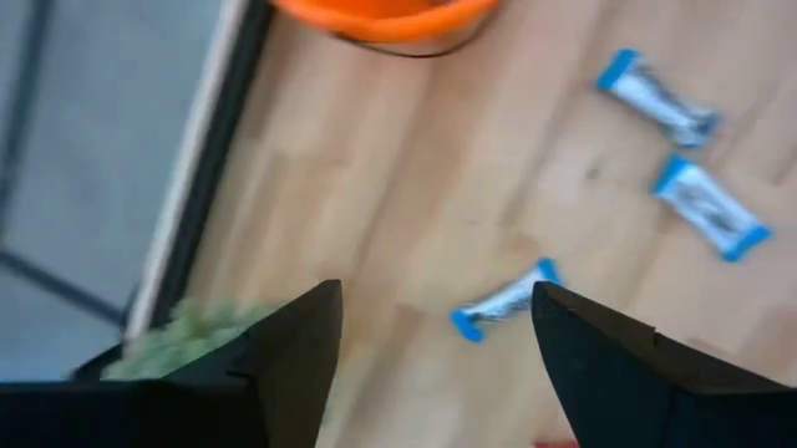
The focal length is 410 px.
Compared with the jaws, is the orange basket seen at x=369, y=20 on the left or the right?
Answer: left
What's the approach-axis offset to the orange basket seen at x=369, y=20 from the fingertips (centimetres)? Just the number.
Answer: 10.4
